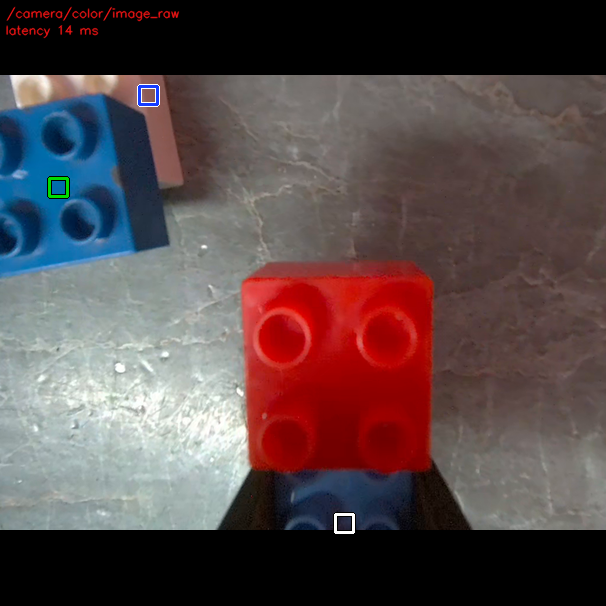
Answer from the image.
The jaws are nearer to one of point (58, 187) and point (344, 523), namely point (344, 523).
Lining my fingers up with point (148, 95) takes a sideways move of 49 millimetres left.
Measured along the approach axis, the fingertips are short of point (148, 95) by 48 millimetres.
